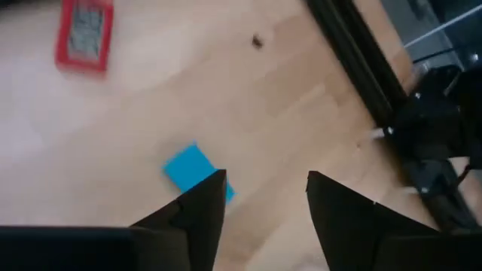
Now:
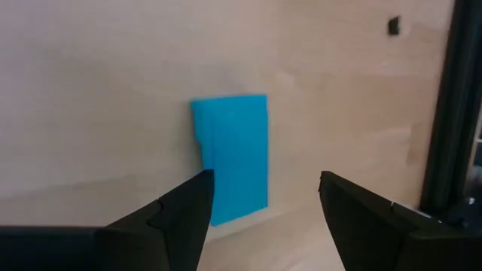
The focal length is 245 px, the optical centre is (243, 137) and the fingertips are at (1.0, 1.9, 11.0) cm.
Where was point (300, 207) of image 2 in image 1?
[268, 180]
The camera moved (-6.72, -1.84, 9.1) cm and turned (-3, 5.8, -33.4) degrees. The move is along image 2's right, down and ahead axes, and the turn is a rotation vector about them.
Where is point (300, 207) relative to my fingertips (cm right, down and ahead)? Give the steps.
Match in image 1: (268, 180)
Lens distortion: small
Corrected for the turn = (268, 180) rotated by (3, -5.8, 33.4) degrees = (220, 167)
Parallax in x = 220 - 300 = -80 px
Pixels from centre = 220 - 243 = -23 px
Depth = (focal length × move right - pixels from centre × move ahead) / parallax = (245 × (-6.72) - (-23) × 9.1) / (-80) = (-1646.4 - (-209.3)) / (-80) = -1437.1 / (-80) = 18.0 cm
Right of the camera = (x - centre x) × depth / focal length = (300 - 243) × 18.0 / 245 = 4.2 cm
Down from the camera = (y - centre y) × depth / focal length = (207 - 137) × 18.0 / 245 = 5.1 cm
From the fingertips = (right, down, depth) - fingertips = (4.2, 5.1, 18.0) - (1.0, 1.9, 11.0) = (3.2, 3.2, 7.0) cm
Between the fingers? no
